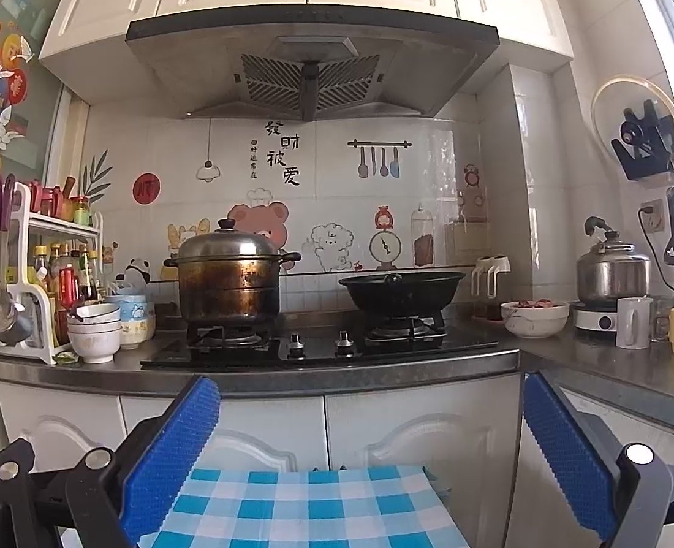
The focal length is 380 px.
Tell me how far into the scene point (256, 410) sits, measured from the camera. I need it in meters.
~0.652 meters
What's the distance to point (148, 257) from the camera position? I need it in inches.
~44.6 inches
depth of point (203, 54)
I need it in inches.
~30.8 inches
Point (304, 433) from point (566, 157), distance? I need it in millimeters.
~1076 millimeters
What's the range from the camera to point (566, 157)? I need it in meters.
~0.989 meters
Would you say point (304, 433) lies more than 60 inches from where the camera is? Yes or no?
no
